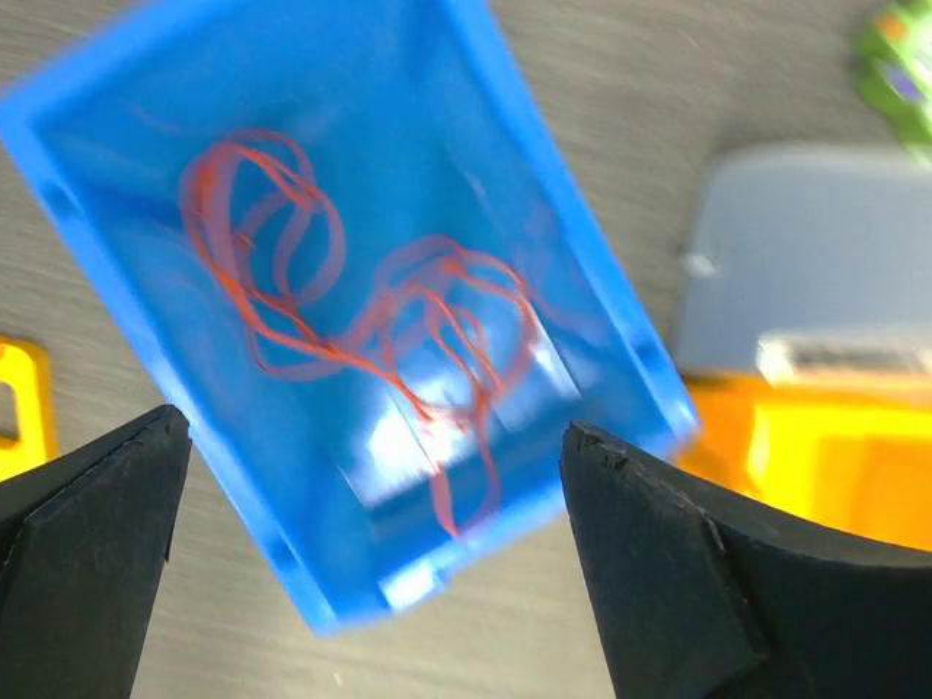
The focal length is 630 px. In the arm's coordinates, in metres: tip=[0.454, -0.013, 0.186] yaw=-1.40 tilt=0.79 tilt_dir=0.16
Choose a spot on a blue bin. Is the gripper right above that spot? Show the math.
Blue bin: at (383, 79)
Spot straight below the gripper: (372, 359)
Error right in the image ≈ 0.006 m
Error up in the image ≈ 0.132 m
Image right, in the arm's axes = (cos(yaw), sin(yaw)) = (cos(-1.40), sin(-1.40)) = (0.170, -0.985)
Image up, in the arm's axes = (-sin(yaw), cos(yaw)) = (0.985, 0.170)
Move = error right × image right + error up × image up = 0.006 × (0.170, -0.985) + 0.132 × (0.985, 0.170) = (0.131, 0.017) m
Target = tip + move = (0.454, -0.013) + (0.131, 0.017) = (0.585, 0.004) m
Distance to move = √(0.131² + 0.017²) = 0.132 m
Lined up (within 0.02 m)? 0.132 ≥ 0.02, so no
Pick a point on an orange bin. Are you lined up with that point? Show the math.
Orange bin: at (877, 465)
Spot straight below the gripper: (372, 359)
Error right in the image ≈ 0.257 m
Error up in the image ≈ -0.052 m
Image right, in the arm's axes = (cos(yaw), sin(yaw)) = (cos(-1.40), sin(-1.40)) = (0.170, -0.985)
Image up, in the arm's axes = (-sin(yaw), cos(yaw)) = (0.985, 0.170)
Move = error right × image right + error up × image up = 0.257 × (0.170, -0.985) + (-0.052) × (0.985, 0.170) = (-0.008, -0.262) m
Target = tip + move = (0.454, -0.013) + (-0.008, -0.262) = (0.446, -0.275) m
Distance to move = √((-0.008)² + (-0.262)²) = 0.262 m
Lined up (within 0.02 m)? 0.262 ≥ 0.02, so no
